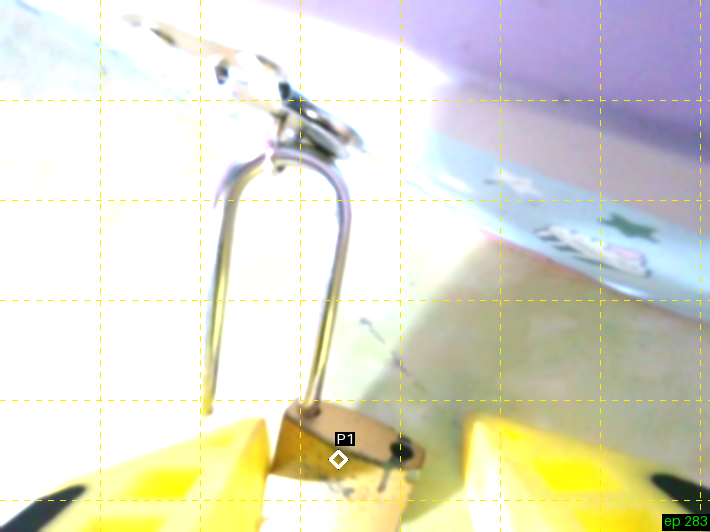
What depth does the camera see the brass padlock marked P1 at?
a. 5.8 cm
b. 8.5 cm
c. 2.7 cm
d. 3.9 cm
b

